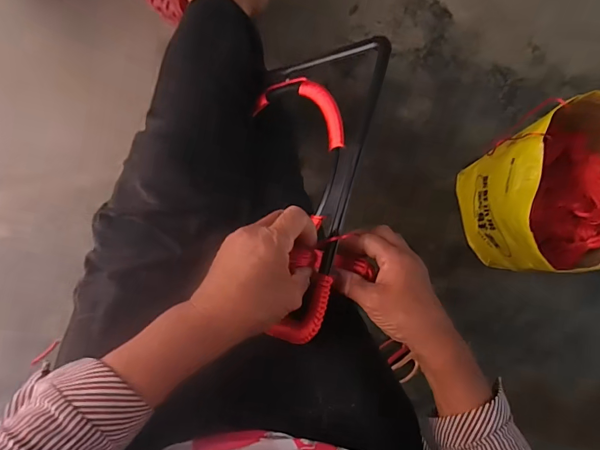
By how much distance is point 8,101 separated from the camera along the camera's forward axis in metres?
0.79

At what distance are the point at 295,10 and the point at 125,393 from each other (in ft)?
2.36

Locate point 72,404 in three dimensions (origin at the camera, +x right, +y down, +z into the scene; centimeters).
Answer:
(-14.7, 12.1, 27.8)

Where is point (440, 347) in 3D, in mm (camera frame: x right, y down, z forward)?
(129, 112, 339)

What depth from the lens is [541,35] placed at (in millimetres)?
789

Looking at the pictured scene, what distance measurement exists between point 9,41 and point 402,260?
79.8 cm

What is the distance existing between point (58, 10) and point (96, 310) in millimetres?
657

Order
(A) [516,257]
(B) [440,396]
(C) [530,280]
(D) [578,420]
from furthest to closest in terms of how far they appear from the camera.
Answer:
(D) [578,420] → (C) [530,280] → (A) [516,257] → (B) [440,396]

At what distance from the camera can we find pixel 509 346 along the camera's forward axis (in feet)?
2.29

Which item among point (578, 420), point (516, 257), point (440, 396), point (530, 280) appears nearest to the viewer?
point (440, 396)

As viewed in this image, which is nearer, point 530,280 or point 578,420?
point 530,280

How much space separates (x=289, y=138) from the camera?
62.9 cm

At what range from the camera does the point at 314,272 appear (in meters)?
0.38

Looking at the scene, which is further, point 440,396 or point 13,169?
point 13,169

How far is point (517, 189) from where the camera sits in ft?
1.77

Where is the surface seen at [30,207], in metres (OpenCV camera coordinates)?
(-0.446, -0.021, 0.767)

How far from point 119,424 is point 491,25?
2.967 ft

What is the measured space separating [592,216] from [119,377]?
2.156 ft

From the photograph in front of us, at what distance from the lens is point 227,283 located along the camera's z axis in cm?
32.6

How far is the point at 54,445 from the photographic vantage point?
0.866ft

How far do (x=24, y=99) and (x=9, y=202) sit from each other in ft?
0.58

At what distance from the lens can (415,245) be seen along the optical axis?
0.74 m

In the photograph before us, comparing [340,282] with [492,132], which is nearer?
[340,282]
